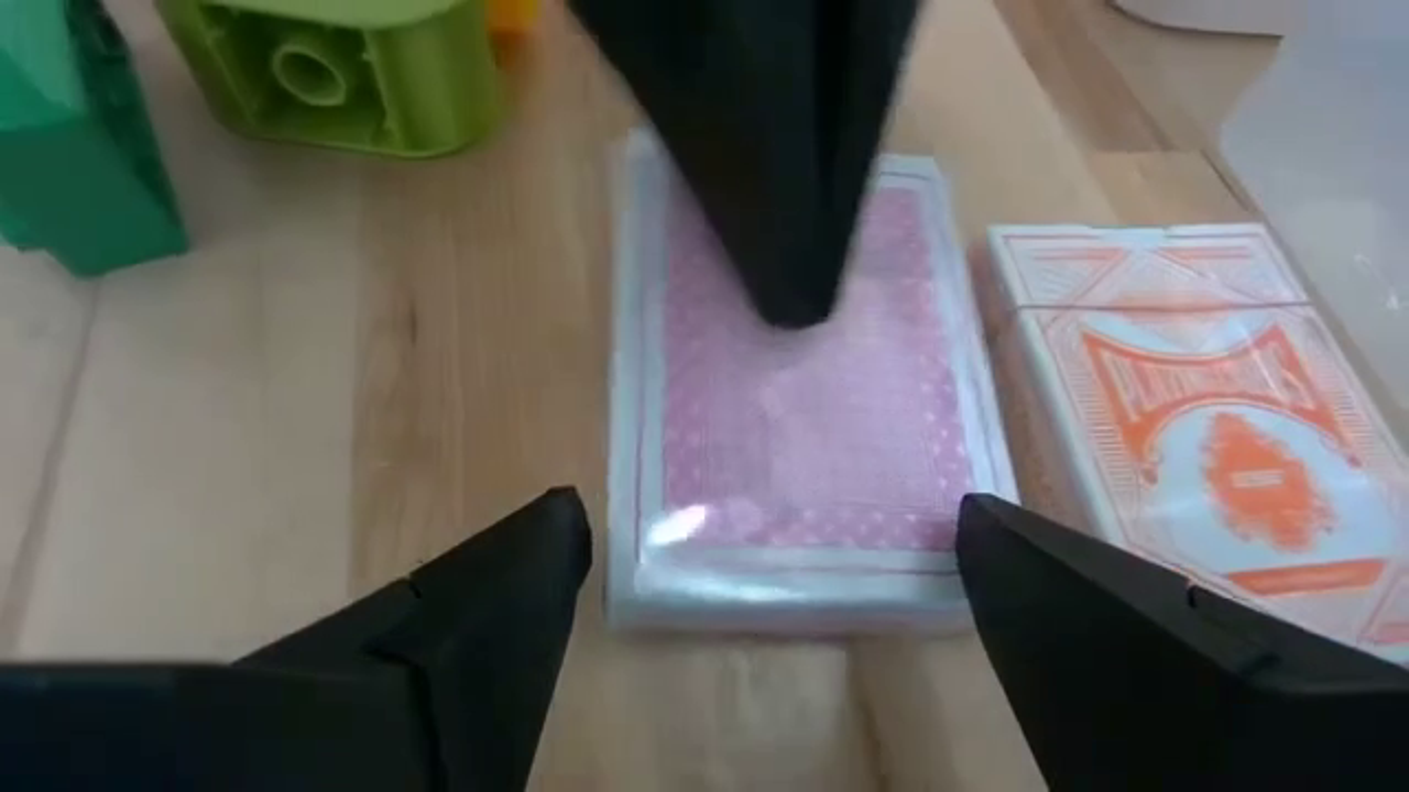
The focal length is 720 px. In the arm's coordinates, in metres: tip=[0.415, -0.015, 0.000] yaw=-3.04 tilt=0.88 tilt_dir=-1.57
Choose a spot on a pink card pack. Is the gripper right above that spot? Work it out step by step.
Pink card pack: pixel (809, 438)
Where the gripper would land: (775, 520)
Error right in the picture: about 0.004 m
Error up in the picture: about 0.011 m
Picture right, in the arm's axes = (cos(yaw), sin(yaw)) = (cos(-3.04), sin(-3.04)) = (-0.995, -0.101)
Picture up, in the arm's axes = (-sin(yaw), cos(yaw)) = (0.101, -0.995)
Move = error right * picture right + error up * picture up = 0.004 * (-0.995, -0.101) + 0.011 * (0.101, -0.995) = (-0.003, -0.011) m
New position = tip + move = (0.415, -0.015) + (-0.003, -0.011) = (0.412, -0.026) m
Distance to move = sqrt((-0.003)^2 + (-0.011)^2) = 0.011 m
Lined up (within 0.02 m)? 0.011 < 0.02, so yes
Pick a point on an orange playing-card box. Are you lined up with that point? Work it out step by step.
Orange playing-card box: pixel (1220, 447)
Where the gripper would land: (775, 520)
Error right in the picture: about 0.078 m
Error up in the picture: about 0.015 m
Picture right, in the arm's axes = (cos(yaw), sin(yaw)) = (cos(-3.04), sin(-3.04)) = (-0.995, -0.101)
Picture up, in the arm's axes = (-sin(yaw), cos(yaw)) = (0.101, -0.995)
Move = error right * picture right + error up * picture up = 0.078 * (-0.995, -0.101) + 0.015 * (0.101, -0.995) = (-0.076, -0.023) m
New position = tip + move = (0.415, -0.015) + (-0.076, -0.023) = (0.339, -0.038) m
Distance to move = sqrt((-0.076)^2 + (-0.023)^2) = 0.079 m
Lined up (within 0.02 m)? 0.079 >= 0.02, so no
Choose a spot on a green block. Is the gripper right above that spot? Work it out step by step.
Green block: pixel (359, 75)
Where the gripper would land: (775, 520)
Error right in the picture: about -0.081 m
Error up in the picture: about 0.087 m
Picture right, in the arm's axes = (cos(yaw), sin(yaw)) = (cos(-3.04), sin(-3.04)) = (-0.995, -0.101)
Picture up, in the arm's axes = (-sin(yaw), cos(yaw)) = (0.101, -0.995)
Move = error right * picture right + error up * picture up = -0.081 * (-0.995, -0.101) + 0.087 * (0.101, -0.995) = (0.089, -0.078) m
New position = tip + move = (0.415, -0.015) + (0.089, -0.078) = (0.504, -0.093) m
Distance to move = sqrt(0.089^2 + (-0.078)^2) = 0.118 m
Lined up (within 0.02 m)? 0.118 >= 0.02, so no
